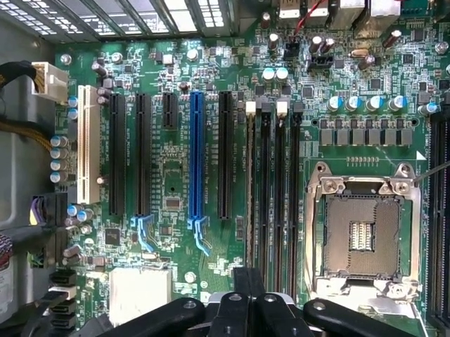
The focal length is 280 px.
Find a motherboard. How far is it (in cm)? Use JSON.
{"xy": [268, 150], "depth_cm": 19.7}
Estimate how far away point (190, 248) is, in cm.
20.7
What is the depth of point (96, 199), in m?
0.21
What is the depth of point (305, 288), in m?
0.20
